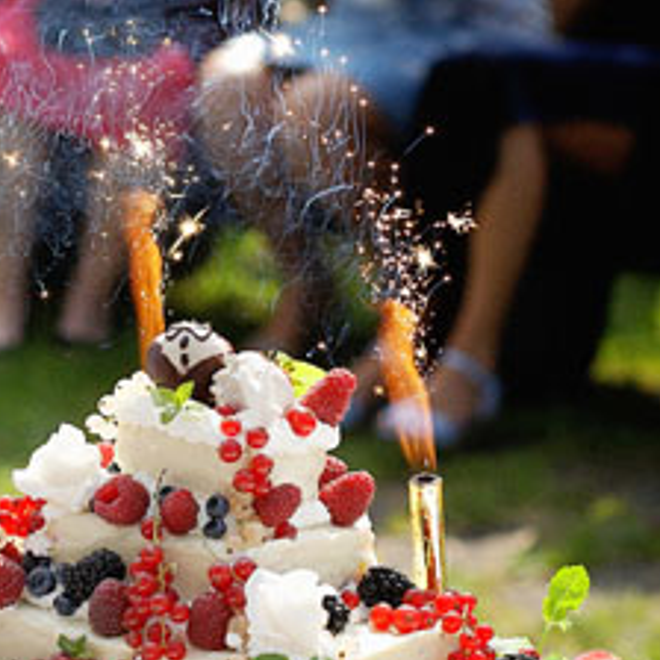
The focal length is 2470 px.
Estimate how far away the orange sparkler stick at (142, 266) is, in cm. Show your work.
Endpoints: (132, 192), (145, 365)
Real span ≈ 15.6 cm
Apparent span = √((145 − 132)² + (365 − 192)²) = 173 px
Depth = focal length × real span / apparent span = 2470 × 15.6 / 173 = 222.7 cm
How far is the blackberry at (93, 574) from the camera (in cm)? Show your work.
Endpoints: (61, 596), (122, 558)
Real span ≈ 6.1 cm
Apparent span = √((122 − 61)² + (596 − 558)²) = 72 px
Depth = focal length × real span / apparent span = 2470 × 6.1 / 72 = 209.3 cm
